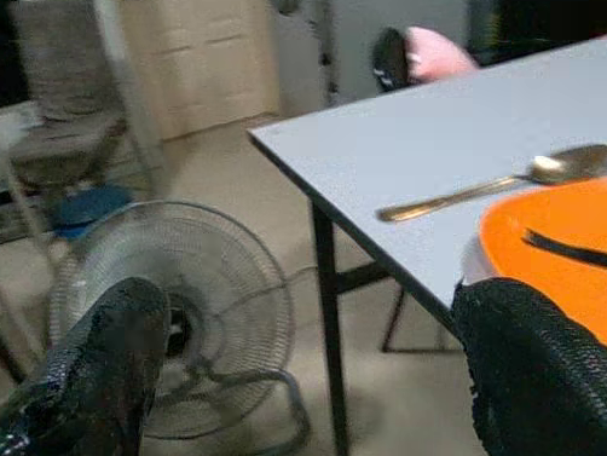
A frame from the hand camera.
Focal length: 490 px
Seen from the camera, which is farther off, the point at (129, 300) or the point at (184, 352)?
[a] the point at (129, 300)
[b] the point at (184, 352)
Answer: [b]
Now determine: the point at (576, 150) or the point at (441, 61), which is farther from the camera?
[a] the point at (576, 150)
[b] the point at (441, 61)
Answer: [b]
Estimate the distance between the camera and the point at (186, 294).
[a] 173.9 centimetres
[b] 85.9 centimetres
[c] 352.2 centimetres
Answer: [b]
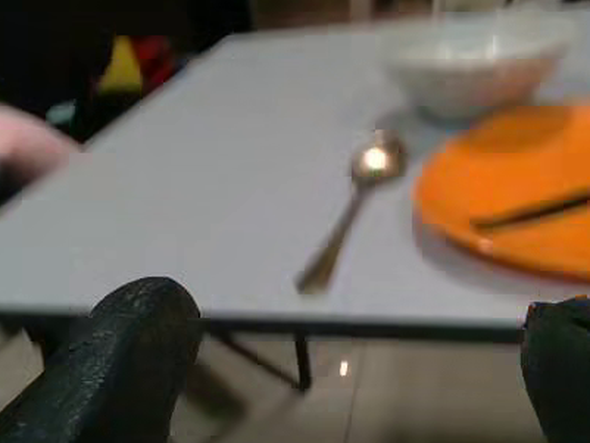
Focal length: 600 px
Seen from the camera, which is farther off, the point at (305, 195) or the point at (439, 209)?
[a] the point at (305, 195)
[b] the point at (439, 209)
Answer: [a]
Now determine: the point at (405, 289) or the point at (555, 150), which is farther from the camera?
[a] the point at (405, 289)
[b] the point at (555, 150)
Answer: [b]
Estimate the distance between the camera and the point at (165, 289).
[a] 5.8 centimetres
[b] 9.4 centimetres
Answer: [b]
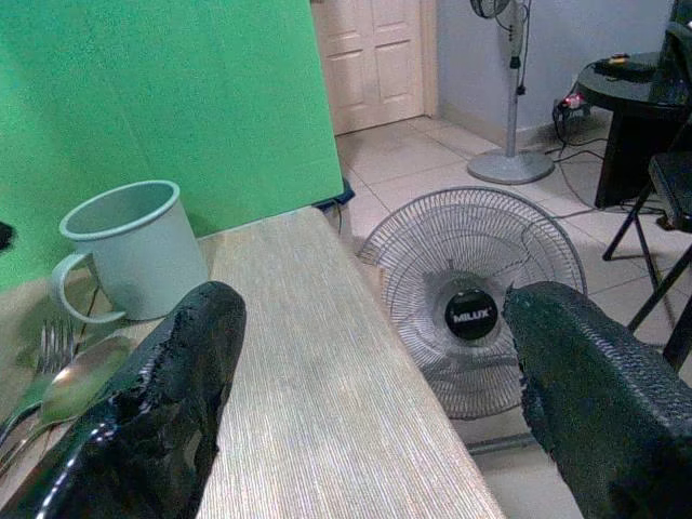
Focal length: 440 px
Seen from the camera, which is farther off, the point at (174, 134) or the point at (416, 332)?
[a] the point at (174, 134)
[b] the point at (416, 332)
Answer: [b]
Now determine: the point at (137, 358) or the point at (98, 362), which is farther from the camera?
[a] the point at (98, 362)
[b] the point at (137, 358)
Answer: [a]
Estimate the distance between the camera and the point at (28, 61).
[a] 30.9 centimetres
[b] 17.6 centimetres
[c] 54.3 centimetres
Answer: [a]
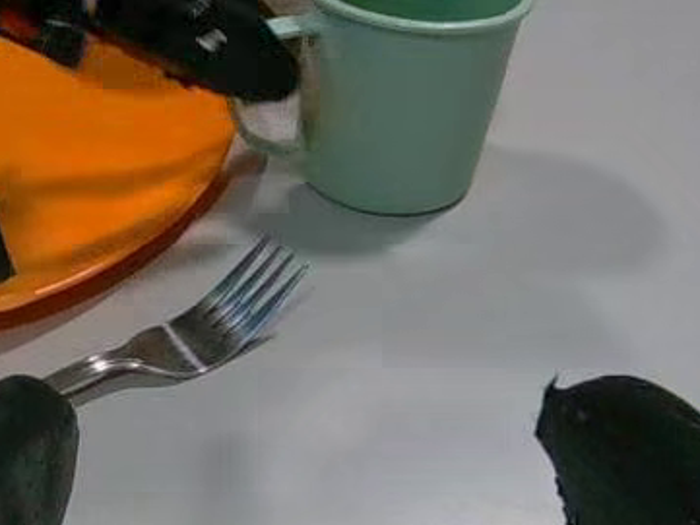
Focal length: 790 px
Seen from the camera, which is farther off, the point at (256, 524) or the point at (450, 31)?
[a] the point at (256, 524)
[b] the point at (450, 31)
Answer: [b]
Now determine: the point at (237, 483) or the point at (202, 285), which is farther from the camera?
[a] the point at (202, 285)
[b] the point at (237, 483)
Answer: [a]
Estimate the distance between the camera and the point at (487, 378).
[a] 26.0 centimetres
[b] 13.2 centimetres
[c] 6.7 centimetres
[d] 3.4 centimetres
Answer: [a]
